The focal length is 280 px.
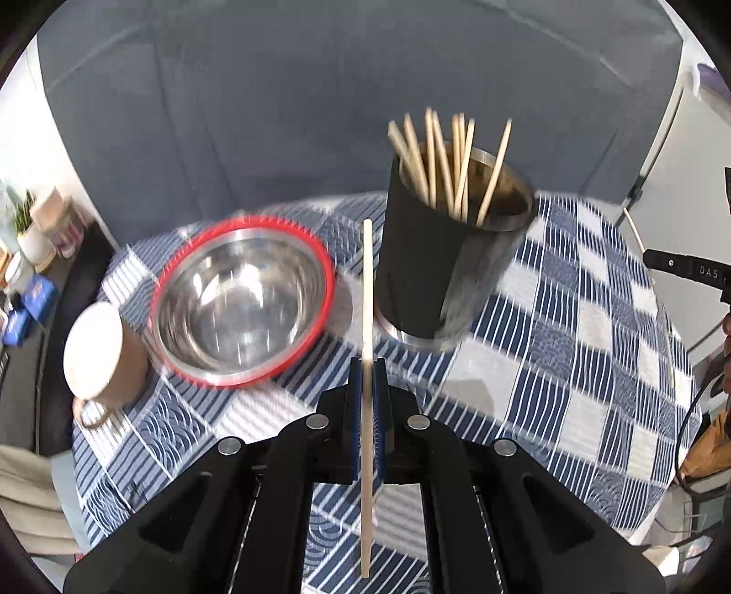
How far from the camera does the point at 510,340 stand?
11.03 inches

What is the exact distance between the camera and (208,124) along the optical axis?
0.243m

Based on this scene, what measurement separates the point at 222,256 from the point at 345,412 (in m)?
0.244

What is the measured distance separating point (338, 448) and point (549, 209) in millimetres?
545

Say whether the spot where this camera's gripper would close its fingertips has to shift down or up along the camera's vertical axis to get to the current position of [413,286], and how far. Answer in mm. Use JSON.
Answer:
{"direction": "up", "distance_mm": 43}

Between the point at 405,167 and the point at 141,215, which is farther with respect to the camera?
the point at 141,215

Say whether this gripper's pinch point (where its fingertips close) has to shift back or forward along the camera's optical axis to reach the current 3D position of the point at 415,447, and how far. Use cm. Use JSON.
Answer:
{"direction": "back", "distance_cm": 5.9}

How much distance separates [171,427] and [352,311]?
0.732 ft

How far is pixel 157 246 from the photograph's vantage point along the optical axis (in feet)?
1.076

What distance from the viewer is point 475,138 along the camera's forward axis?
1.111 feet

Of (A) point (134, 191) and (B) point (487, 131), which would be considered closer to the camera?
(A) point (134, 191)

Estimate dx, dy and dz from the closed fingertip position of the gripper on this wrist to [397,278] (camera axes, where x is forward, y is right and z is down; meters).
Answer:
(0.080, 0.025, -0.049)

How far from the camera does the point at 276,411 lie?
22.8 centimetres

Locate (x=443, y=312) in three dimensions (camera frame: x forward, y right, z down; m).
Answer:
(0.208, 0.060, 0.011)

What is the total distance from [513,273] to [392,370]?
21.4 cm

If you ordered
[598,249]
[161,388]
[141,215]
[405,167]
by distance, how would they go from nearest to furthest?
[405,167], [161,388], [141,215], [598,249]

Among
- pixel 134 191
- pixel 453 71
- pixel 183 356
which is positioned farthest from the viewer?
pixel 134 191

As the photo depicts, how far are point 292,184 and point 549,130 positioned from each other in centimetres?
42.4

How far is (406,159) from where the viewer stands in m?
0.173

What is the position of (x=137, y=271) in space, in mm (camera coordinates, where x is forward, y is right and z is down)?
(302, -322, -37)

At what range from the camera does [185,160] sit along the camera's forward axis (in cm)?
26.9

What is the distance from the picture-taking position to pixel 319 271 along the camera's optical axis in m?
0.243

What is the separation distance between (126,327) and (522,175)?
610 millimetres

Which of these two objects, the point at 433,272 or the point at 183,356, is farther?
the point at 183,356

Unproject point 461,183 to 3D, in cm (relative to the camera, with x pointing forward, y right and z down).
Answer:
(19.7, 7.6, -8.9)

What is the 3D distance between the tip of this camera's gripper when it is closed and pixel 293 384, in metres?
0.137

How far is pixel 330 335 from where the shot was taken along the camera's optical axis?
27.3 cm
